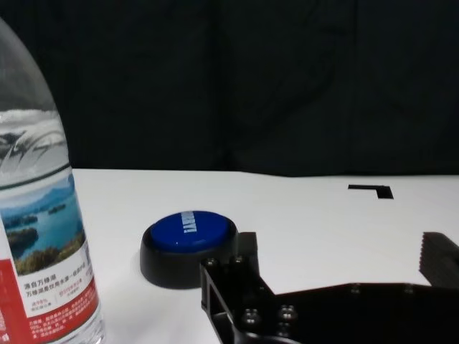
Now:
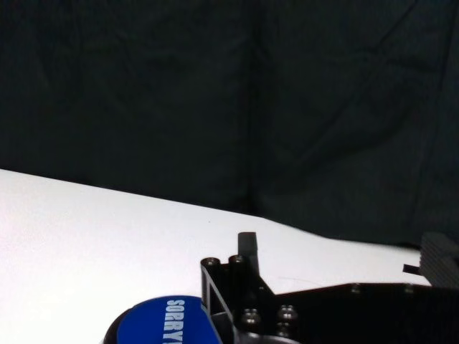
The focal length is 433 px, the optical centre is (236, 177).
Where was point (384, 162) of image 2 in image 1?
[324, 109]
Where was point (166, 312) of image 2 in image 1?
[183, 220]
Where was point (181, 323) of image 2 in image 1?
[194, 225]
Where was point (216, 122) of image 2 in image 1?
[191, 99]
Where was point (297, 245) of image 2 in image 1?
[268, 184]
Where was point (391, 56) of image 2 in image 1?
[317, 27]
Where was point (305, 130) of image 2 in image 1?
[262, 93]
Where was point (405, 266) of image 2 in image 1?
[350, 185]
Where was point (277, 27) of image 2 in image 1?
[228, 15]
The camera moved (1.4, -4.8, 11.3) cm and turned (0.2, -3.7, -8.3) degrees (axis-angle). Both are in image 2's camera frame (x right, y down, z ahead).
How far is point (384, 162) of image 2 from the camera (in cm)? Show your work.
Match in image 1: (324, 109)
Lens distortion: small
Without the rotation = (324, 109) rotated by (-0.2, 3.7, 8.3) degrees = (362, 125)
Disparity in y = 125 - 162 = -37 px
Pixels from centre = 125 - 177 = -52 px
Depth = (focal length * move down - pixels from centre * move ahead) / disparity = (433 * (-4.8) - (-52) * 11.3) / (-37) = (-2078.4 - (-587.6)) / (-37) = -1490.8 / (-37) = 40.3 cm
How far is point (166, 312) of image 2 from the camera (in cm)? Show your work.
Match in image 1: (183, 220)
Lens distortion: small
Without the rotation = (183, 220) rotated by (-0.2, 3.7, 8.3) degrees = (205, 215)
Disparity in y = 215 - 312 = -97 px
Pixels from centre = 215 - 177 = 38 px
Depth = (focal length * move down - pixels from centre * move ahead) / disparity = (433 * (-4.8) - 38 * 11.3) / (-97) = (-2078.4 - 429.4) / (-97) = -2507.8 / (-97) = 25.9 cm
